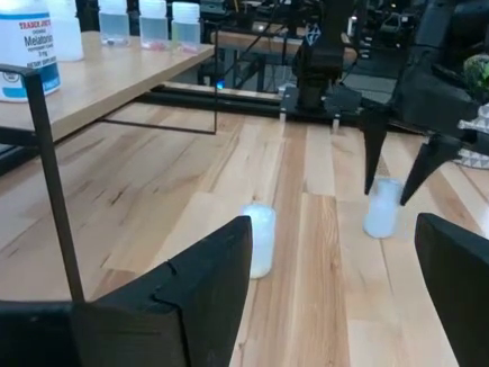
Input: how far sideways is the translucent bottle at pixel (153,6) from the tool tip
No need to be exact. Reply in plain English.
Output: From here, 185 millimeters to the left.
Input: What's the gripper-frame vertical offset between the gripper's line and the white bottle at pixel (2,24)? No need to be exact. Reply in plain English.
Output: 63 millimeters up in the wrist view.
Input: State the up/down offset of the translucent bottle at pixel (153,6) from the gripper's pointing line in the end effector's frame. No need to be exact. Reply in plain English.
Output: I'd say 89 millimeters up.
